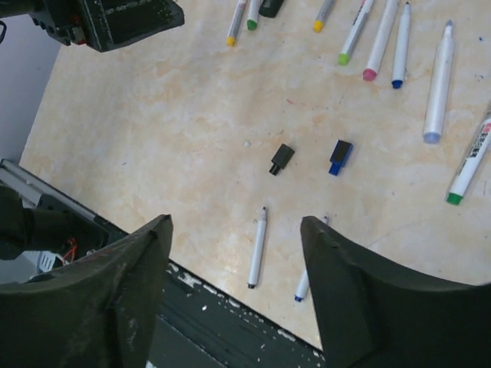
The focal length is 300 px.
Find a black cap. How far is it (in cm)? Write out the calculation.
Pixel: (281, 159)
Endpoints: (271, 173), (289, 146)
Apparent size = √((289 − 271)² + (173 − 146)²) = 32 px
Physical size ≈ 3.3 cm
Distance from the camera = focal length × physical size ÷ apparent size = 300 × 3.3 ÷ 32 = 30.9 cm
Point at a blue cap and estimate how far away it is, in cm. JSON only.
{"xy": [341, 156], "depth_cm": 28.3}
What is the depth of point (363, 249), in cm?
10.5
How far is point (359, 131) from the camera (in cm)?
28.9
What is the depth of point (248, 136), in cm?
35.0
